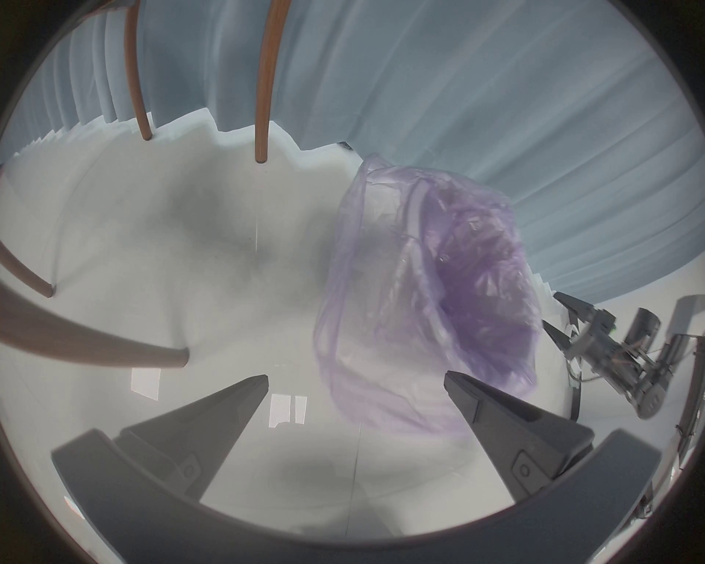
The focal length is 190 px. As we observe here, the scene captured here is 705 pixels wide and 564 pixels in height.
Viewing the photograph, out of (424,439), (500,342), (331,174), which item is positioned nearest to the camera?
(500,342)

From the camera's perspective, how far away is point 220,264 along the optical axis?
0.282 meters

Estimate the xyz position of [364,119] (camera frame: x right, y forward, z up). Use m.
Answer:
(0.028, 0.363, 0.383)

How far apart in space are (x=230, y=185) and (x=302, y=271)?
9.42 inches

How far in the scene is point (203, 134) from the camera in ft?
1.064

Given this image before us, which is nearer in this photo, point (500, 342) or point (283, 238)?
point (500, 342)

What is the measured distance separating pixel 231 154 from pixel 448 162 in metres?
0.522

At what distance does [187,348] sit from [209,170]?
355 mm

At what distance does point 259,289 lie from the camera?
0.298 m

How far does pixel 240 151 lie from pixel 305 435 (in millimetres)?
593

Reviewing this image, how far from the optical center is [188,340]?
0.750 ft

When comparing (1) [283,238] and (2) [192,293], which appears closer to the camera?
(2) [192,293]

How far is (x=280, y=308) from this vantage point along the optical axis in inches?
11.97

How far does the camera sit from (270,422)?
23.7 centimetres

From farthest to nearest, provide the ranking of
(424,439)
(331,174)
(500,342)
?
(331,174) > (424,439) > (500,342)

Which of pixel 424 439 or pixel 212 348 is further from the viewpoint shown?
pixel 424 439

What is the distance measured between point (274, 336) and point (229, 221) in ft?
0.739

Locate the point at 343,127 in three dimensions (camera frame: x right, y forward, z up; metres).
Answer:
(-0.020, 0.379, 0.369)

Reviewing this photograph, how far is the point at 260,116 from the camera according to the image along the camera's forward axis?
25.9 centimetres

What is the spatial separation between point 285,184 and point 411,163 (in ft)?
1.136

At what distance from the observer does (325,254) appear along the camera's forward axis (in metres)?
0.368

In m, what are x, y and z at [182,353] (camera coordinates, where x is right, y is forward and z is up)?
(-0.252, 0.215, -0.105)

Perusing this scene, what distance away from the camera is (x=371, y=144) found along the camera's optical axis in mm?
398
